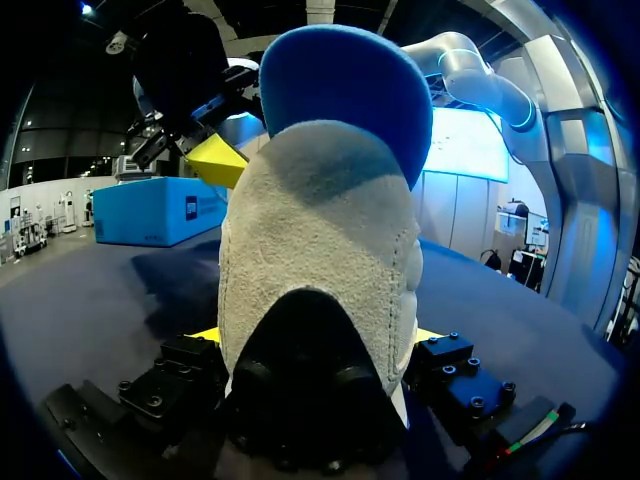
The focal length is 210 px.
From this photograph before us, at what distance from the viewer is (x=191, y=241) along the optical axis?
16.11 inches

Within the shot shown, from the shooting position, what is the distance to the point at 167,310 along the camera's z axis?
15.5 centimetres

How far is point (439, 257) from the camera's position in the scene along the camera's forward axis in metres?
0.388

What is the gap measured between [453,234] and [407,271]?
264.0 centimetres

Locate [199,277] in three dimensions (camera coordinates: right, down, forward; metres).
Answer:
(-0.151, 0.041, 0.236)

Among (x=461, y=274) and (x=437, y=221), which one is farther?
(x=437, y=221)

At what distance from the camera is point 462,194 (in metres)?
2.019

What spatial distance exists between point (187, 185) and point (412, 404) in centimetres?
51.7

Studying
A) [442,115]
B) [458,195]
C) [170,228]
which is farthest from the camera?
[458,195]

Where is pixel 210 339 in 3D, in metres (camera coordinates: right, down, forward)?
(-0.047, 0.041, 0.077)

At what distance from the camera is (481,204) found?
6.347 feet

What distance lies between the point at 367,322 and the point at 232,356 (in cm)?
4.4

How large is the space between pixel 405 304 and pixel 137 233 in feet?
1.644

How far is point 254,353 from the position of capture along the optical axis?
0.164 ft

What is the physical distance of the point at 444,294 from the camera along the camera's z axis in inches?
8.73

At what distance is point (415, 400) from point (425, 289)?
0.200 metres

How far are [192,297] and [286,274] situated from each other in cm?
18.7

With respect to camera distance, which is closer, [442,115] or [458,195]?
[442,115]

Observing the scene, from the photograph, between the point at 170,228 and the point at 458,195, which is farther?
the point at 458,195

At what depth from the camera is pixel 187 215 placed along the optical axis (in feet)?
1.362

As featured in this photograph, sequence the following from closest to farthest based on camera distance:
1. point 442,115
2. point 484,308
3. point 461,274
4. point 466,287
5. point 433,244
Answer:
1. point 484,308
2. point 466,287
3. point 461,274
4. point 433,244
5. point 442,115

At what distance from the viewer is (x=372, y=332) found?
5.4cm

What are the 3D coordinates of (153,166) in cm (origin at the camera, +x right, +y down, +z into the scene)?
(-246.2, -117.2, 228.8)
